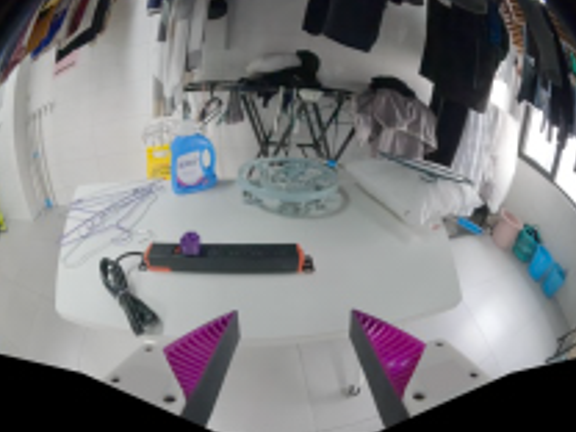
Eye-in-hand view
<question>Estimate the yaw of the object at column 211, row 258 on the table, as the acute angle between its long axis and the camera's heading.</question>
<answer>Approx. 78 deg</answer>
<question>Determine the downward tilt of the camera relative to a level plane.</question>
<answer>Approx. 32 deg</answer>
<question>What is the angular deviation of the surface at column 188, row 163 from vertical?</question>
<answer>Approx. 0 deg</answer>
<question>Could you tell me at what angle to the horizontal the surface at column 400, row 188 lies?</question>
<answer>Approx. 41 deg</answer>
